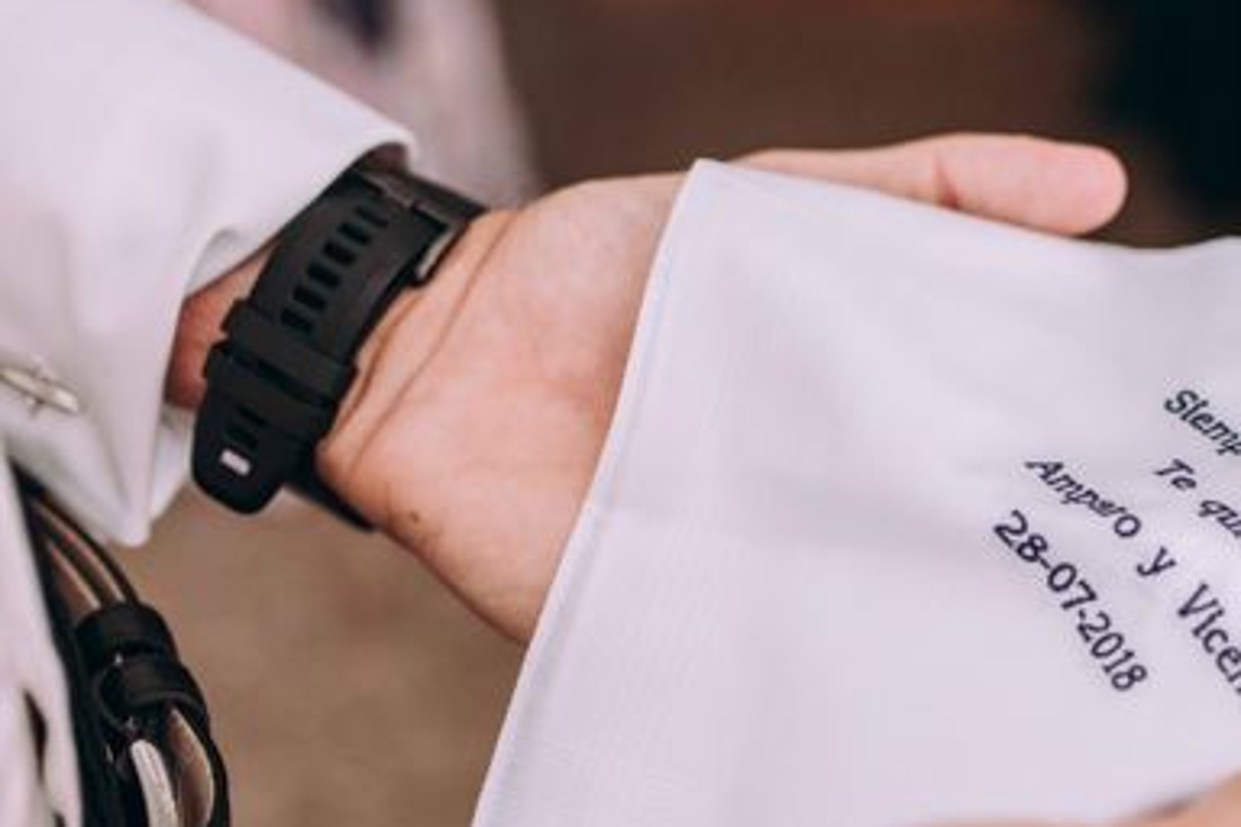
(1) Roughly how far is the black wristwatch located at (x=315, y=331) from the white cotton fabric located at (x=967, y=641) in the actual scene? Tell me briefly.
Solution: It's about 6.4 inches.
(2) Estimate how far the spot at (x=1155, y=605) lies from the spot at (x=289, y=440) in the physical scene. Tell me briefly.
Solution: Close to 7.4 inches.
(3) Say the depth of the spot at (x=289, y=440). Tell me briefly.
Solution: The depth is 23.7 inches.
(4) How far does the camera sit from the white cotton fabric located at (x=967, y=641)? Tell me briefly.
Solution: 20.7 inches or so.
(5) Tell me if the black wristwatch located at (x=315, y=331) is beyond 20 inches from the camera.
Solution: yes
